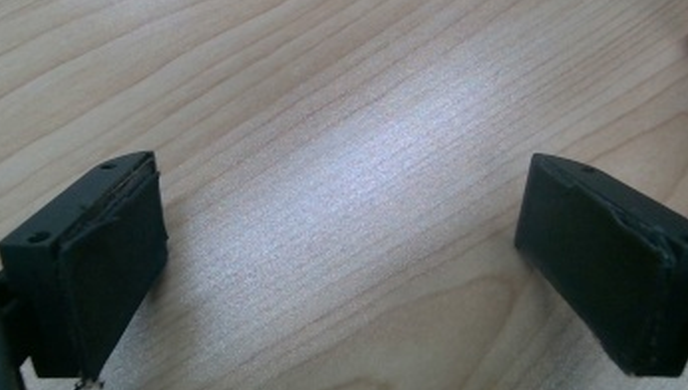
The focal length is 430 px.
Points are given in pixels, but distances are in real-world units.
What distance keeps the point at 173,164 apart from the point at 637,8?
14.7 centimetres

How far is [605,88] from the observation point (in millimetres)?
125

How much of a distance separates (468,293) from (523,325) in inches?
0.52

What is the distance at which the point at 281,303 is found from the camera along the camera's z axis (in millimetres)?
94

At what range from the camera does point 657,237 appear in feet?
0.210

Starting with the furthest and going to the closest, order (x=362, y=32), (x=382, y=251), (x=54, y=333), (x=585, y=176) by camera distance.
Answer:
1. (x=362, y=32)
2. (x=382, y=251)
3. (x=585, y=176)
4. (x=54, y=333)

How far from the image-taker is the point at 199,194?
4.04 inches

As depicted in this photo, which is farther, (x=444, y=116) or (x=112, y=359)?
(x=444, y=116)

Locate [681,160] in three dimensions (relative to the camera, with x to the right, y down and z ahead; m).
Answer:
(0.087, -0.009, 0.117)

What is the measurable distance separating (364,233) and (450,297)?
0.077 feet

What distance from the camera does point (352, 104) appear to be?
0.116 meters

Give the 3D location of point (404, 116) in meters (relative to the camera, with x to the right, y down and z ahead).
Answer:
(0.016, -0.021, 0.116)

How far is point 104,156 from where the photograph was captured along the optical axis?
0.343 feet

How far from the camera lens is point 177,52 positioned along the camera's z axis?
11.9cm

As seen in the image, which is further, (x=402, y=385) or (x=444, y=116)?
(x=444, y=116)

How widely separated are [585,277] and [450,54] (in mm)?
74

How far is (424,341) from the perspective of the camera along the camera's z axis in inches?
3.70

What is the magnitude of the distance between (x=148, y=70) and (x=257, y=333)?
7.7 cm

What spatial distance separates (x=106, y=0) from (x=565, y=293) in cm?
14.3

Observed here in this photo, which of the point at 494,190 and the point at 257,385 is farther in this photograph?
the point at 494,190

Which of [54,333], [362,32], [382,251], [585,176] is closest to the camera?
[54,333]

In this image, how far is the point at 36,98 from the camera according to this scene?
109mm

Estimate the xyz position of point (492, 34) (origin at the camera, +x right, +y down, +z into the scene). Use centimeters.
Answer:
(4.4, -4.8, 13.0)
